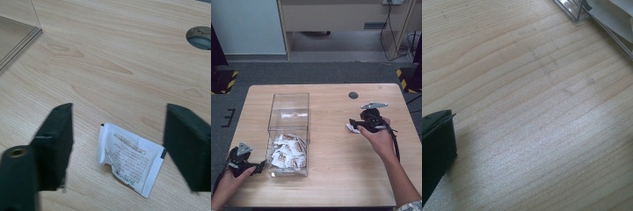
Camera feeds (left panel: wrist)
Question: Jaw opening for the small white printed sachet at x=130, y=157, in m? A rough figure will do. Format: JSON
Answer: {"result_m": 0.06}

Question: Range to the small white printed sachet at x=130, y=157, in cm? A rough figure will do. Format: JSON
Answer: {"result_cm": 18}

